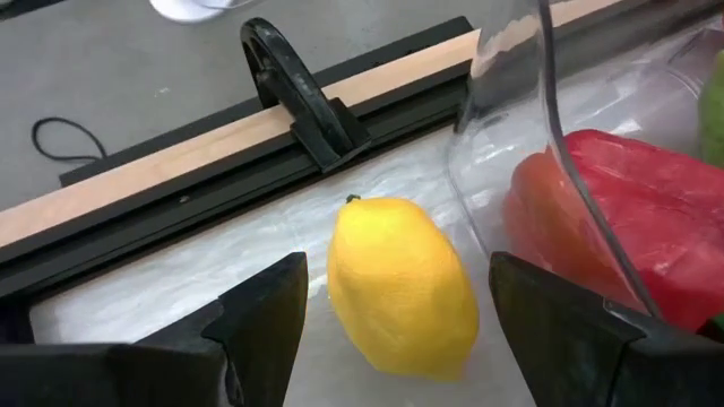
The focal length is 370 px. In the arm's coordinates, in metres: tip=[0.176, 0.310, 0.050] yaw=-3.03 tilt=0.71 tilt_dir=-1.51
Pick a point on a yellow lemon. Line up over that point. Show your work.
Yellow lemon: pixel (403, 287)
Going straight down, the gripper lands at: (399, 270)
Error right in the picture ≈ 0.001 m
Error up in the picture ≈ -0.005 m
Picture right, in the arm's axes = (cos(yaw), sin(yaw)) = (cos(-3.03), sin(-3.03)) = (-0.994, -0.111)
Picture up, in the arm's axes = (-sin(yaw), cos(yaw)) = (0.111, -0.994)
Move = error right × picture right + error up × picture up = 0.001 × (-0.994, -0.111) + (-0.005) × (0.111, -0.994) = (-0.002, 0.005) m
New position = tip + move = (0.176, 0.310) + (-0.002, 0.005) = (0.174, 0.315) m
Distance to move = √((-0.002)² + 0.005²) = 0.005 m
Already lined up (within 0.02 m)? 0.005 < 0.02, so yes
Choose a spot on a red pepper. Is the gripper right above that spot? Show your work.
Red pepper: pixel (634, 215)
Going straight down, the gripper lands at: (399, 270)
Error right in the picture ≈ 0.070 m
Error up in the picture ≈ 0.015 m
Picture right, in the arm's axes = (cos(yaw), sin(yaw)) = (cos(-3.03), sin(-3.03)) = (-0.994, -0.111)
Picture up, in the arm's axes = (-sin(yaw), cos(yaw)) = (0.111, -0.994)
Move = error right × picture right + error up × picture up = 0.070 × (-0.994, -0.111) + 0.015 × (0.111, -0.994) = (-0.068, -0.023) m
New position = tip + move = (0.176, 0.310) + (-0.068, -0.023) = (0.108, 0.287) m
Distance to move = √((-0.068)² + (-0.023)²) = 0.072 m
Lined up (within 0.02 m)? 0.072 ≥ 0.02, so no
